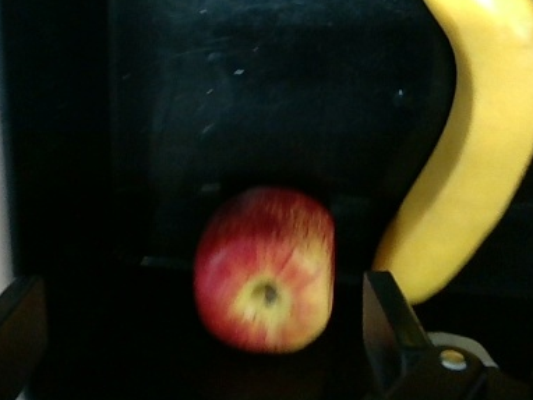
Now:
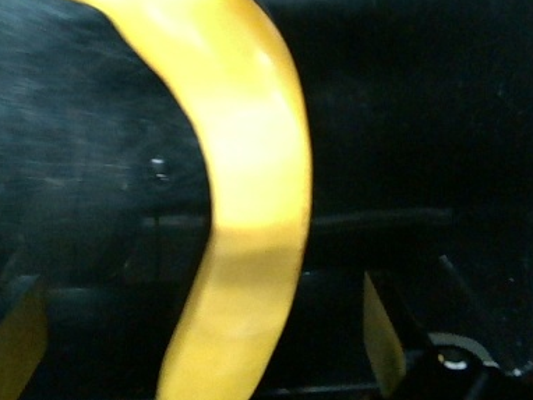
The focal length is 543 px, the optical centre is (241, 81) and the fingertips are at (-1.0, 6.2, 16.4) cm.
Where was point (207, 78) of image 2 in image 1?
[489, 31]
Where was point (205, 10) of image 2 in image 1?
out of view
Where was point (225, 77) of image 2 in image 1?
[503, 31]
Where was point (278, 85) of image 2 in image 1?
out of view
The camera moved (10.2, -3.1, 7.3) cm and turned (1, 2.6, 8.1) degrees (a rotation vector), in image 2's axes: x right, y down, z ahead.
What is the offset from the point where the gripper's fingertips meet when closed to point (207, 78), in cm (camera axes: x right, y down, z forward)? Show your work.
In image 1: (489, 31)
Lens distortion: small
Corrected for the turn = (489, 31) rotated by (-1, -2.6, -8.1) degrees = (451, 9)
Disparity in x = 451 − 207 = 244 px
Pixels from centre = 451 − 241 = 210 px
Depth = (focal length × move right − pixels from centre × move ahead) ÷ disparity = (543 × 10.2 − 210 × 7.3) ÷ 244 = (5538.6 − 1533) ÷ 244 = 4005.6 ÷ 244 = 16.4 cm
Right of the camera = (x − centre x) × depth ÷ focal length = (207 − 241) × 16.4 ÷ 543 = -1.0 cm
Down from the camera = (y − centre y) × depth ÷ focal length = (78 − 81) × 16.4 ÷ 543 = -0.1 cm
From the fingertips = (right, down, depth) − fingertips = (-1.0, -0.1, 16.4) − (-1.0, 6.2, 16.4) = (0.0, -6.3, 0.0) cm
If I closed now, would that point be between the fingertips? no
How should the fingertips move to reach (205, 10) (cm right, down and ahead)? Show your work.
In image 1: out of view, so can't triangulate
Depth by eye ≈ 16.1 cm
Right of the camera = (x − centre x) × depth ÷ focal length = (205 − 241) × 16.1 ÷ 543 = -1.1 cm
Down from the camera = (y − centre y) × depth ÷ focal length = (10 − 81) × 16.1 ÷ 543 = -2.1 cm
From the fingertips = (right, down, depth) − fingertips = (-1.1, -2.1, 16.1) − (-1.0, 6.2, 16.4) = (-0.1, -8.3, -0.3) cm
If I closed now, would that point be between the fingertips? no
